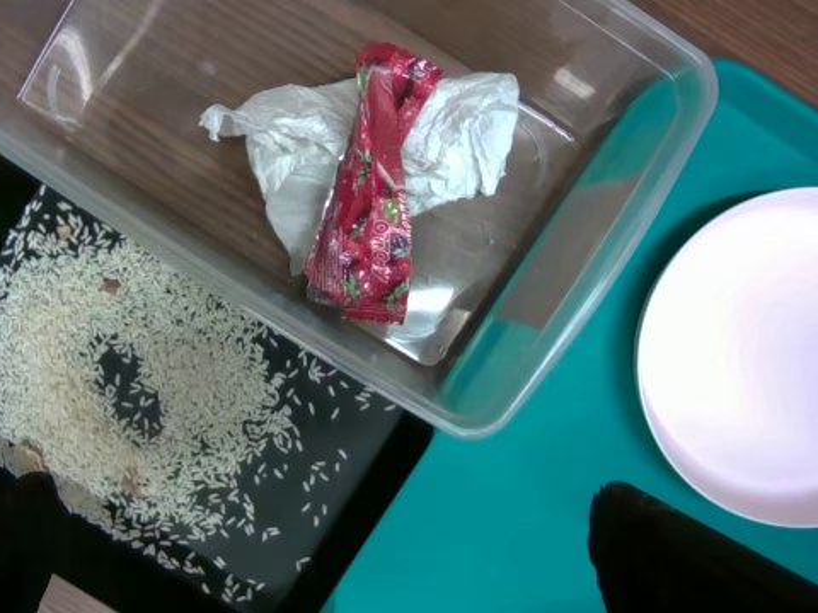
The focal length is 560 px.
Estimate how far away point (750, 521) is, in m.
0.324
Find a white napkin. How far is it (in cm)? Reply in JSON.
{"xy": [295, 120], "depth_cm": 26.0}
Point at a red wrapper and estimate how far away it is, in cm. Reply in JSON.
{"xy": [358, 257], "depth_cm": 26.8}
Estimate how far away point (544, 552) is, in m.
0.325
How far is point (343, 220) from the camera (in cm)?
26.6
